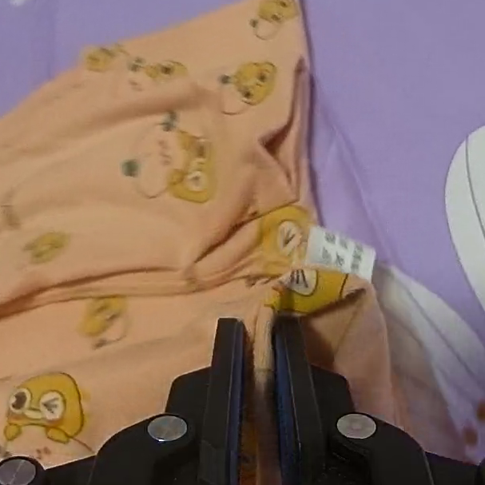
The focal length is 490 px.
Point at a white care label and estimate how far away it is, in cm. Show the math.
Location: (343, 253)
Edges: (307, 243), (374, 262)
Size in the image = √((374 − 307)² + (262 − 243)²) = 70 px
True size ≈ 2.1 cm
Depth = focal length × true size ÷ size in the image = 490 × 2.1 ÷ 70 = 14.7 cm
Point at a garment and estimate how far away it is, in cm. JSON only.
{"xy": [98, 200], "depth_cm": 21.1}
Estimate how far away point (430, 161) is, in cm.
17.0
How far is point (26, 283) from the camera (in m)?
0.20
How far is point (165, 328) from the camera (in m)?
0.18
